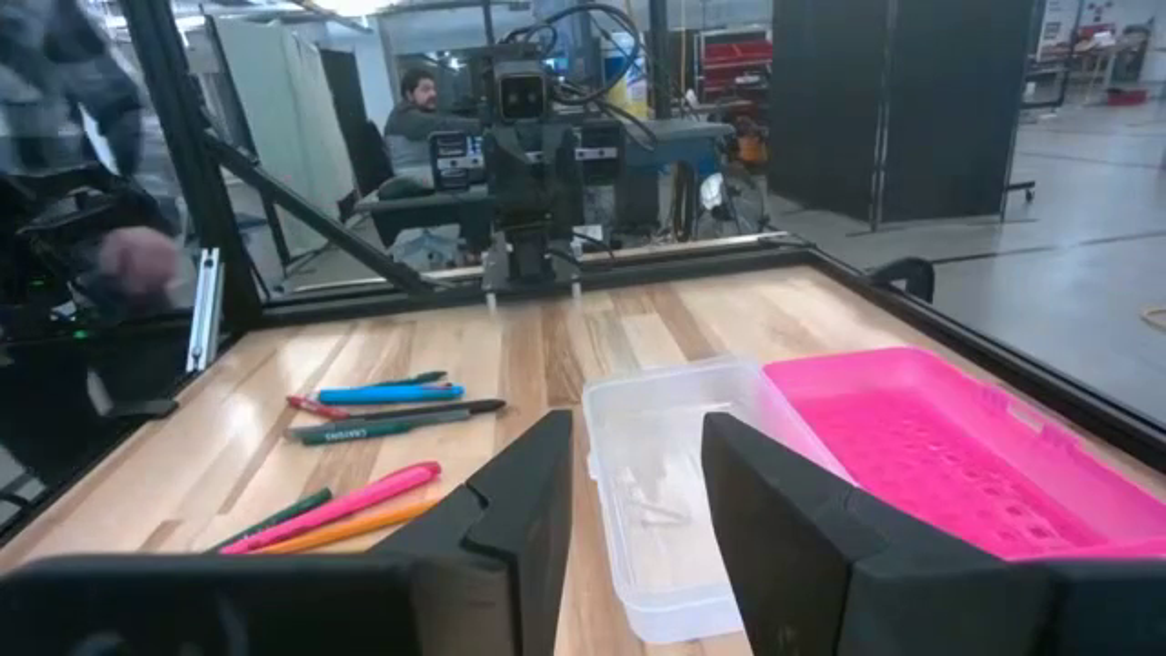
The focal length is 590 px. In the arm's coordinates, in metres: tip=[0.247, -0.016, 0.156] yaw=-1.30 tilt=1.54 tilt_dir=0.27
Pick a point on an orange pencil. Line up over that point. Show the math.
Orange pencil: at (361, 525)
Going straight down, the gripper lands: below the image
Offset right in the image ~ -0.158 m
Offset up in the image ~ 0.198 m
Image right, in the arm's axes = (cos(yaw), sin(yaw)) = (cos(-1.30), sin(-1.30)) = (0.267, -0.964)
Image up, in the arm's axes = (-sin(yaw), cos(yaw)) = (0.964, 0.267)
Move = offset right * image right + offset up * image up = -0.158 * (0.267, -0.964) + 0.198 * (0.964, 0.267) = (0.149, 0.205) m
New position = tip + move = (0.247, -0.016) + (0.149, 0.205) = (0.396, 0.189) m
Length of the move = sqrt(0.149**2 + 0.205**2) = 0.253 m
Already lined up (within 0.02 m)? 0.253 >= 0.02, so no
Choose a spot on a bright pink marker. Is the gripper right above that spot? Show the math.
Bright pink marker: at (407, 480)
Going straight down, the gripper lands: below the image
Offset right in the image ~ -0.138 m
Offset up in the image ~ 0.238 m
Image right, in the arm's axes = (cos(yaw), sin(yaw)) = (cos(-1.30), sin(-1.30)) = (0.267, -0.964)
Image up, in the arm's axes = (-sin(yaw), cos(yaw)) = (0.964, 0.267)
Move = offset right * image right + offset up * image up = -0.138 * (0.267, -0.964) + 0.238 * (0.964, 0.267) = (0.193, 0.197) m
New position = tip + move = (0.247, -0.016) + (0.193, 0.197) = (0.440, 0.181) m
Length of the move = sqrt(0.193**2 + 0.197**2) = 0.276 m
Lined up (within 0.02 m)? 0.276 >= 0.02, so no
